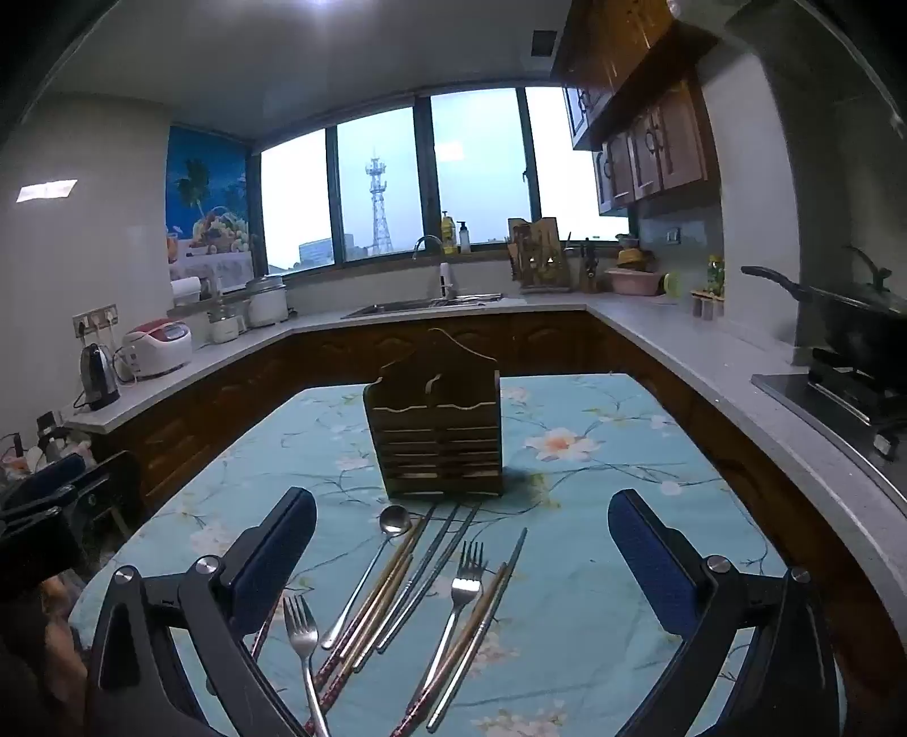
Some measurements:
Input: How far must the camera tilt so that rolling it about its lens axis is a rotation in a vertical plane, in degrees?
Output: 17
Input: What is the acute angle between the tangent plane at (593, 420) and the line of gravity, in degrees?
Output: 90
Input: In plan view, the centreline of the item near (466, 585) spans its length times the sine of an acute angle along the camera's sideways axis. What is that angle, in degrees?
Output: 18
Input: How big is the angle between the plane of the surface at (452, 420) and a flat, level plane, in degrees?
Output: 90
